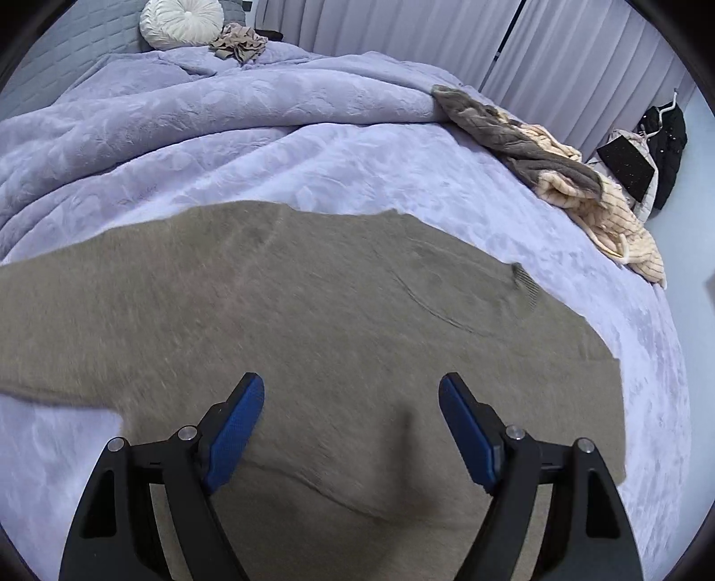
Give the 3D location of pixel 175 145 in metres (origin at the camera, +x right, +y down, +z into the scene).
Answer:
(-0.194, -0.179, 0.222)

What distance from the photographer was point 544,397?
17.5 centimetres

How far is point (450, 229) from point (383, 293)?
0.112m

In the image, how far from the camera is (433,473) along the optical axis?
13.5cm

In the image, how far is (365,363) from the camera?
16.3cm

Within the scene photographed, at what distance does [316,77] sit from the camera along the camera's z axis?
29.9 centimetres

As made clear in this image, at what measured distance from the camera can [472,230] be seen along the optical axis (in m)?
0.257

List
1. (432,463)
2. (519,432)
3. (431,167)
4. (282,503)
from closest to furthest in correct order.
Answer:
(519,432) → (282,503) → (432,463) → (431,167)

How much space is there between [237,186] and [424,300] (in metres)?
0.195

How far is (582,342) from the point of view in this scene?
0.212 metres

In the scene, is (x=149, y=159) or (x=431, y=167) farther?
(x=431, y=167)

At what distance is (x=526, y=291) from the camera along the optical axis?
23.1 cm

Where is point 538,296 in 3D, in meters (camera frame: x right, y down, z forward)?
(0.190, -0.010, 0.230)

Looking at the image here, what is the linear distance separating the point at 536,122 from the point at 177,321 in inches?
71.93

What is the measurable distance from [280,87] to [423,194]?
240 mm

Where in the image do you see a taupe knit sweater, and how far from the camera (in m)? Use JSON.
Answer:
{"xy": [339, 313], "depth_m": 0.176}

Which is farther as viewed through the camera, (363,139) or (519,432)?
(363,139)

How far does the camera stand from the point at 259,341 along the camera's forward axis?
15.2 cm
